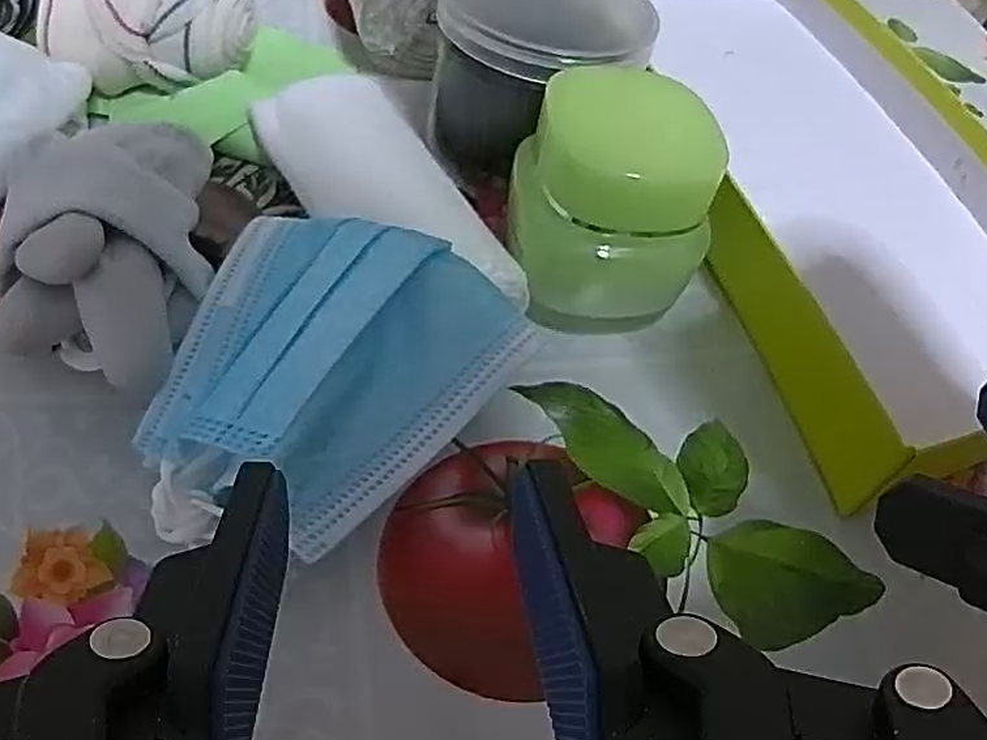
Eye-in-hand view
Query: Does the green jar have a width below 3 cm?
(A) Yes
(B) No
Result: B
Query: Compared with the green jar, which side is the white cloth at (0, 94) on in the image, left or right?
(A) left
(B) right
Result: A
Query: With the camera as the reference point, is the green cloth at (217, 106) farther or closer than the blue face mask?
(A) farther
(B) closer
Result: A
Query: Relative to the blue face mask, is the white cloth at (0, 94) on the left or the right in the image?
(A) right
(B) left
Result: B
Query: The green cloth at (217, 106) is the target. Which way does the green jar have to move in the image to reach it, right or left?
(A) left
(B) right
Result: A
